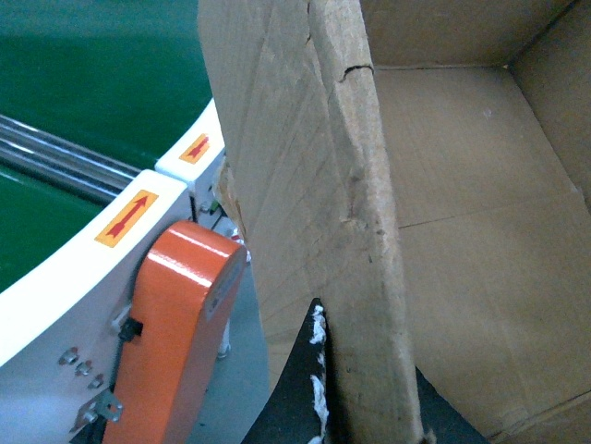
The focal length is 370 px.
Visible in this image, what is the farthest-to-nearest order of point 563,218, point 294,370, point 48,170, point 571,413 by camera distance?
point 48,170
point 563,218
point 571,413
point 294,370

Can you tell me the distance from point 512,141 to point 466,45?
9.6 centimetres

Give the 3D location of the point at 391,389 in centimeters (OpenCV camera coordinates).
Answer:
(1.5, 2.7, 6.4)

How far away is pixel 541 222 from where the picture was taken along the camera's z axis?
30.8 cm

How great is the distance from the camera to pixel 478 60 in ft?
1.19

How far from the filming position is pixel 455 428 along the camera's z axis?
0.06 m

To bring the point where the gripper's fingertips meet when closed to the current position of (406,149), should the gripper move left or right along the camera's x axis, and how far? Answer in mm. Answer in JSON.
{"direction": "right", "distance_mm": 74}

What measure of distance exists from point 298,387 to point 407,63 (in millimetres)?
330

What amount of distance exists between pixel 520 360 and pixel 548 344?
0.03 meters

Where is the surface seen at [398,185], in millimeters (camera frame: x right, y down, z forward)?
(72, -35, 286)

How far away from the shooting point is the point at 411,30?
11.42 inches

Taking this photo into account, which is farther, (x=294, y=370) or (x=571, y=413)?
(x=571, y=413)

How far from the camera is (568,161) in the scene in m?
0.33

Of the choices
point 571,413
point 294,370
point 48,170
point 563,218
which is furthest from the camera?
point 48,170

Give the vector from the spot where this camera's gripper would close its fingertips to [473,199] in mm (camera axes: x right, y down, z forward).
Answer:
(128, -48, 201)

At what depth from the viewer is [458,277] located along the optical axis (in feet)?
0.90

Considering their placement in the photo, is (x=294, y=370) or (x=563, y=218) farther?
(x=563, y=218)

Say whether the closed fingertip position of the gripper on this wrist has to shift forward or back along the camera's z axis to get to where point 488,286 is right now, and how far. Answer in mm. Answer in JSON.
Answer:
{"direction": "forward", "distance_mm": 177}

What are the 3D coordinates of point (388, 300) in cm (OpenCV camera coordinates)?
(1.4, 1.1, 6.1)

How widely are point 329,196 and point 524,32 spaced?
0.37m

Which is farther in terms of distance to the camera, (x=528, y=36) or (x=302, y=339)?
(x=528, y=36)

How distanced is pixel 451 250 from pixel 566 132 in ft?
0.57

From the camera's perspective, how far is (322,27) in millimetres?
71

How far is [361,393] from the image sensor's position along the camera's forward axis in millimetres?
73

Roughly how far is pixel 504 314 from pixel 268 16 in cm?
26.4

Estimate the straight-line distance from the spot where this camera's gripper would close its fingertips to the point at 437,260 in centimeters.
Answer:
19.5

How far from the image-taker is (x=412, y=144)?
0.30m
